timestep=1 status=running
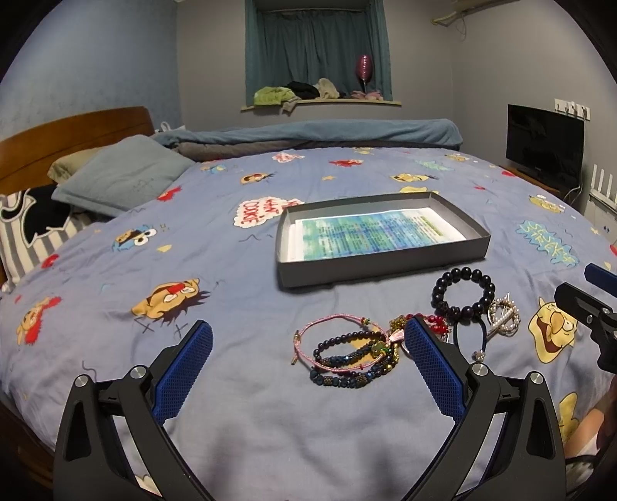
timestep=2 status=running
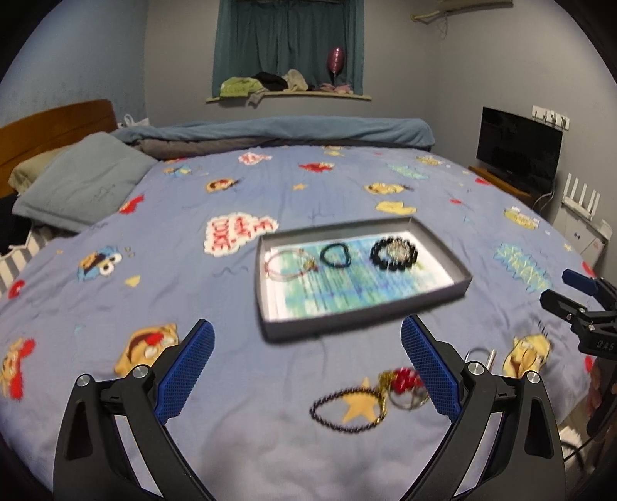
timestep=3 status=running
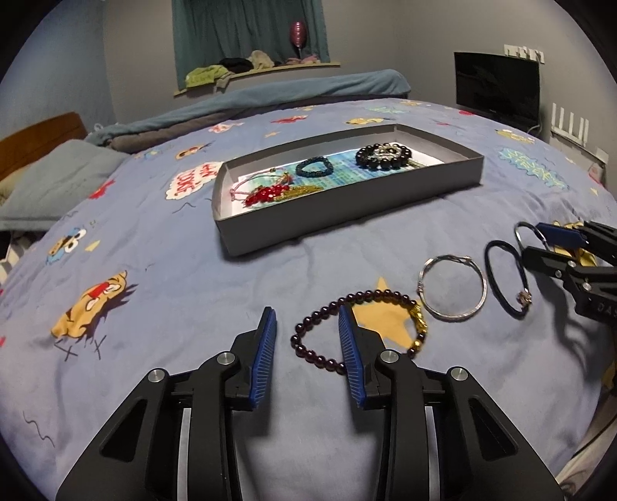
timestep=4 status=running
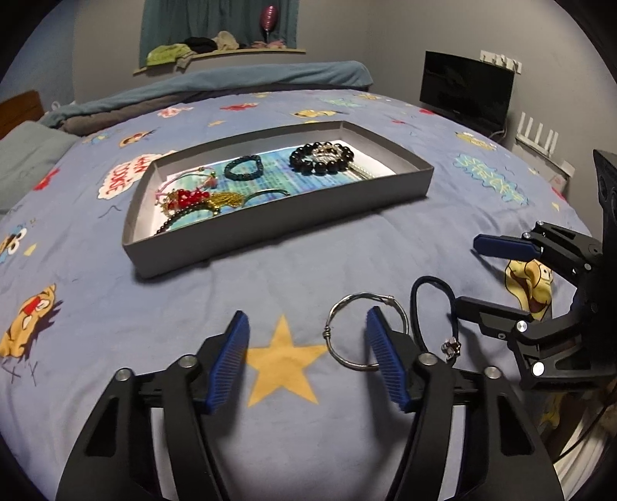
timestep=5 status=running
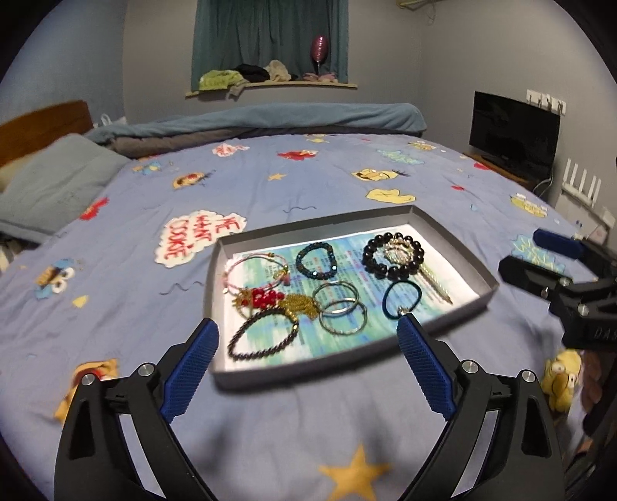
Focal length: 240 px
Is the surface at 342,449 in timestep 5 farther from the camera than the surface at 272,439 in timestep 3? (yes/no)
yes

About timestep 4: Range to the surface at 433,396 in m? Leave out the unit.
0.055

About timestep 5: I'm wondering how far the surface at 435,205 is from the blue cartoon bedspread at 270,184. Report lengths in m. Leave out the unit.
0.356

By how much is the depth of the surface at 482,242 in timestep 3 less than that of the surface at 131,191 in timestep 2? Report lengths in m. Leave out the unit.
0.511

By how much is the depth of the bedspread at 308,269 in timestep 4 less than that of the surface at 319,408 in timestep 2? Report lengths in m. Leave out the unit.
0.035

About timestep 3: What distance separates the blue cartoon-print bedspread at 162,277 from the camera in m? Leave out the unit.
0.179

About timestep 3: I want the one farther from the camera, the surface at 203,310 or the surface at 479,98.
surface at 479,98

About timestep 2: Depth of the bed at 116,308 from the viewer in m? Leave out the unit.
0.278

